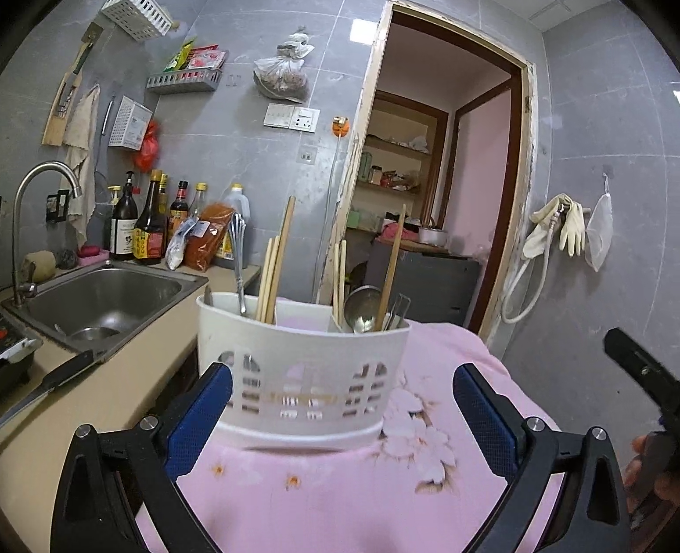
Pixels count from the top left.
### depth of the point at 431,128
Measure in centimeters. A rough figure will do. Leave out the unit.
202

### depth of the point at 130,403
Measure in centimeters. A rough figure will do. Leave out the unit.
19

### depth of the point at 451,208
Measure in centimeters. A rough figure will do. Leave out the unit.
185

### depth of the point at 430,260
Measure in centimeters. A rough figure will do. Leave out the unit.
129

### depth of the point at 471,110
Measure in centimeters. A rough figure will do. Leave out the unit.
159

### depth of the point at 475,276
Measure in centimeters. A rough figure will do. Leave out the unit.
137

